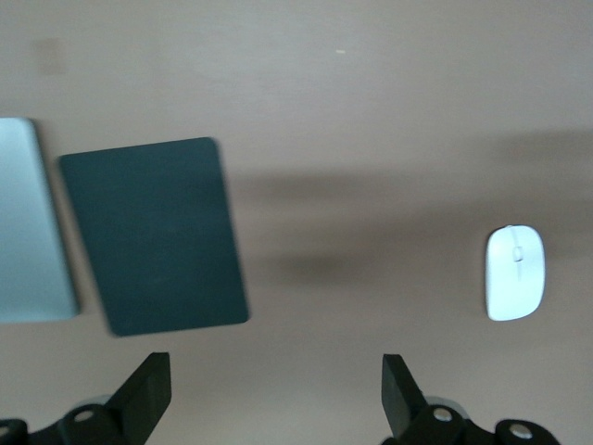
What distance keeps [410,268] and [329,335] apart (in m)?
0.121

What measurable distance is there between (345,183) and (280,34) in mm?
151

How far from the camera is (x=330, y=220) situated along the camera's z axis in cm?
37.8

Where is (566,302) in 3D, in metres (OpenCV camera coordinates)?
(0.310, 0.088, 0.413)

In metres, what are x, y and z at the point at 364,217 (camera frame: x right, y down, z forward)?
(0.068, -0.010, 0.378)

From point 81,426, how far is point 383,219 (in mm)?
323

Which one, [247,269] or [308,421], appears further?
[308,421]

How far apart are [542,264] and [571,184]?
0.088m

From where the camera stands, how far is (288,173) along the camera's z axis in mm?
363

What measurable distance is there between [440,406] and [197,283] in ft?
1.071

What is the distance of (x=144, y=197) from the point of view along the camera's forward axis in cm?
36.6

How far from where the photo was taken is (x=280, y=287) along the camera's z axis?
0.399 meters

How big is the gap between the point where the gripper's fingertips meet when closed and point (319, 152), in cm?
23.8

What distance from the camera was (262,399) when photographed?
1.449 ft

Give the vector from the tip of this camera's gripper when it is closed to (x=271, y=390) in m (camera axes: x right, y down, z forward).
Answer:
(-0.024, 0.139, 0.275)

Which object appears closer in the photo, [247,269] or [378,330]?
[247,269]

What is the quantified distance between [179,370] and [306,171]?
11.05 inches

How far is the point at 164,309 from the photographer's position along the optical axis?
403 millimetres

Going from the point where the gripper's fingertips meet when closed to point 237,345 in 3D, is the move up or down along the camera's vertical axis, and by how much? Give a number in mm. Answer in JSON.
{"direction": "down", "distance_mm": 77}

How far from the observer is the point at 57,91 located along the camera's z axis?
335mm

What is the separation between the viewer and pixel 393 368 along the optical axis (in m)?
0.132

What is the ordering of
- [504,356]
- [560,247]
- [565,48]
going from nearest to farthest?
[565,48], [560,247], [504,356]

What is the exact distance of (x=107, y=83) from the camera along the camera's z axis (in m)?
0.334

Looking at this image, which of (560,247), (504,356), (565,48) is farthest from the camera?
(504,356)

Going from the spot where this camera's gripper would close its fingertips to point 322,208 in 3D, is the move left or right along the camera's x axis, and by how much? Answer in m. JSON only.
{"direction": "right", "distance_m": 0.035}

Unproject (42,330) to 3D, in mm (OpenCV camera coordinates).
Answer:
(-295, 119, 408)
